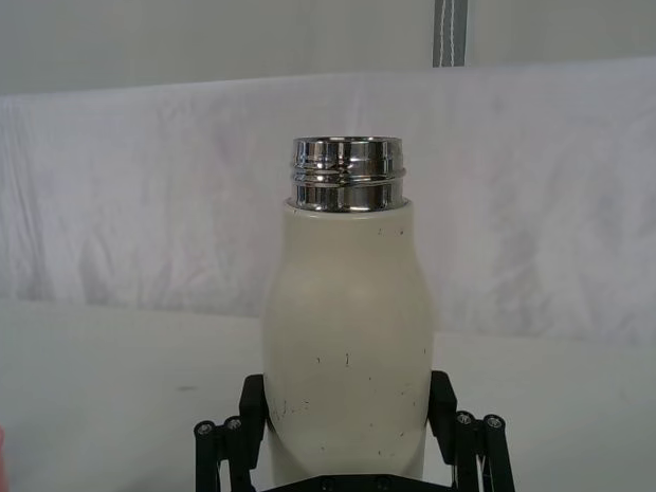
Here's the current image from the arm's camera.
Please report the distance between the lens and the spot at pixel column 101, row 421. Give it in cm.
Looks like 35.7 centimeters.
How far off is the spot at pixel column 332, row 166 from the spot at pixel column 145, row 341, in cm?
It's about 45.7 centimeters.
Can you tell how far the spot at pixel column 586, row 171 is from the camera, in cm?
Approximately 47.5 centimeters.
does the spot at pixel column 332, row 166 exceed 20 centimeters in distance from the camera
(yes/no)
No.
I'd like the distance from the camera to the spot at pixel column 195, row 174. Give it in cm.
Close to 58.7 centimeters.
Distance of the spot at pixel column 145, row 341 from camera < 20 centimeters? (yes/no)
No.
